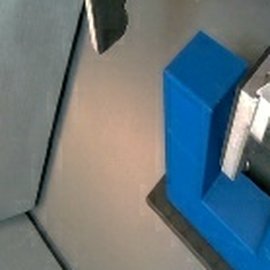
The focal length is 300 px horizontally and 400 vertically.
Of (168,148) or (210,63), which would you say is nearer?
(210,63)

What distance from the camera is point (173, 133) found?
0.564ft

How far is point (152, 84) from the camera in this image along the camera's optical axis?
26.9 centimetres

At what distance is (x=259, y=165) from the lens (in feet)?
0.685

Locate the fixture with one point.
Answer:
(218,259)

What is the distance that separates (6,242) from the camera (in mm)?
379

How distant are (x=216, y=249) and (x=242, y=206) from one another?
36mm

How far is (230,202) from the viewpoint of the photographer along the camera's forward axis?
184mm

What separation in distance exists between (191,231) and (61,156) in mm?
187

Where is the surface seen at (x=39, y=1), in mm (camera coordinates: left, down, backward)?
(91, -97, -301)

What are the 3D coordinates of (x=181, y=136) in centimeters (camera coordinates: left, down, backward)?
(-2.6, 0.1, -16.8)

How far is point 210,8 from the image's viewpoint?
23.2 centimetres

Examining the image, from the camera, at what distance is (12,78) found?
323 mm

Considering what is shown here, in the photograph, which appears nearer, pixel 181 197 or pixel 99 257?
pixel 181 197

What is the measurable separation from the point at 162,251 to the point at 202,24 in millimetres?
152

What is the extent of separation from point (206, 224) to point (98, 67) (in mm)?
167

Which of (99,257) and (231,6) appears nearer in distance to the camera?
(231,6)

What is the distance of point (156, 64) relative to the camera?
0.264 meters
